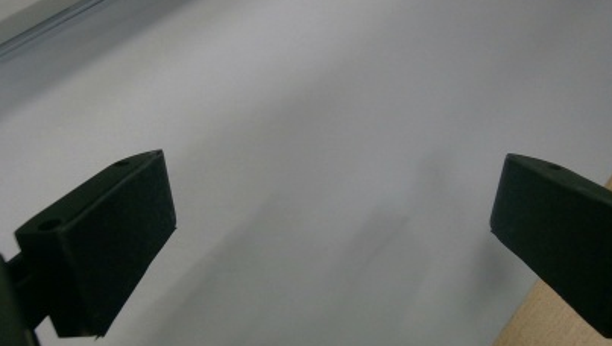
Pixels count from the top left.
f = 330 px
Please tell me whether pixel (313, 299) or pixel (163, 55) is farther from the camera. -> pixel (163, 55)
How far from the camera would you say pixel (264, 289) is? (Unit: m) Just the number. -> 0.115
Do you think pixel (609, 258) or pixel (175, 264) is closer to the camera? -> pixel (609, 258)
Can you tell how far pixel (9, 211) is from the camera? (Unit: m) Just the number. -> 0.133
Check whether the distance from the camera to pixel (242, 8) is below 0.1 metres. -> no
